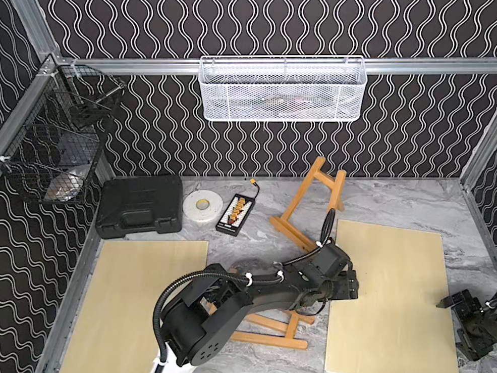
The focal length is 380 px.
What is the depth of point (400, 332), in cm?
90.7
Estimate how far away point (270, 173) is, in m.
1.267
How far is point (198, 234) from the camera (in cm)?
109.6
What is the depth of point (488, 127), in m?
1.109
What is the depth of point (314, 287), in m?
0.727
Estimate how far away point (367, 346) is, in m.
0.885
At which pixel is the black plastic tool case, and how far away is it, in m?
(128, 206), 1.082 m
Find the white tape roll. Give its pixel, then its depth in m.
(202, 207), 1.152 m
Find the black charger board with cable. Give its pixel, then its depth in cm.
(231, 222), 110.0 cm
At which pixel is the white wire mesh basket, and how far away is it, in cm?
(293, 85), 61.1 cm
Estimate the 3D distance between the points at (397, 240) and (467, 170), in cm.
37.6
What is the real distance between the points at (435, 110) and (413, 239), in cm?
37.4
